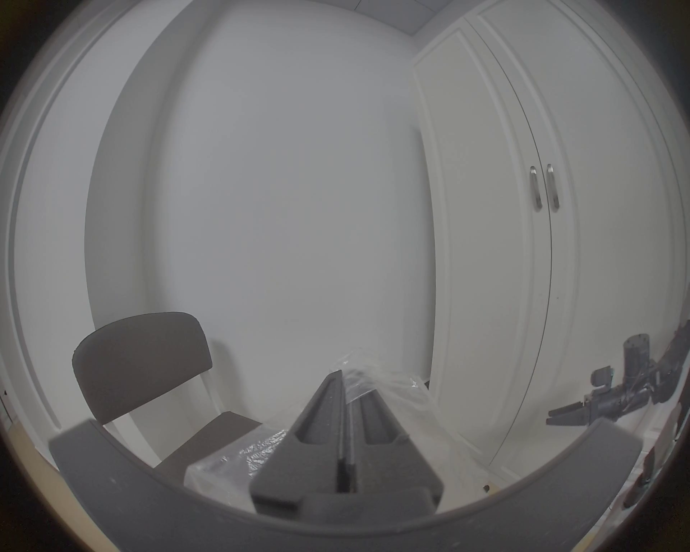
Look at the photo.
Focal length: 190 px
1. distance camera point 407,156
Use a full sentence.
The z-distance from the camera to point 407,156 is 34.0 in.
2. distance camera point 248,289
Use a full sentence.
The z-distance from the camera to point 248,289 is 24.1 in.
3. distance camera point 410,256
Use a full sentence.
The z-distance from the camera to point 410,256 is 35.1 in.
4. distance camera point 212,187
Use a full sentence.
The z-distance from the camera to point 212,187 is 21.1 in.
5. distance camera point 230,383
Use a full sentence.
The z-distance from the camera to point 230,383 is 23.3 in.
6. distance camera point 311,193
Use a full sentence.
The z-distance from the camera to point 311,193 is 26.8 in.
